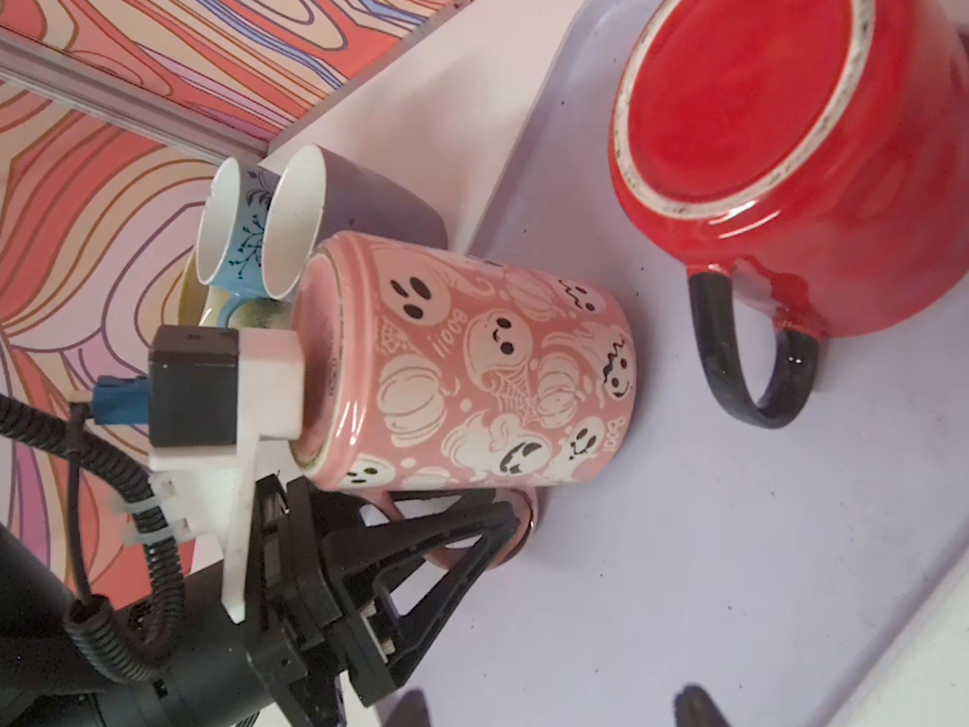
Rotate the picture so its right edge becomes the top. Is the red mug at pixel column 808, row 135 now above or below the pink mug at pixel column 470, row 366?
above
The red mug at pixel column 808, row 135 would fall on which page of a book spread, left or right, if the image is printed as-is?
right
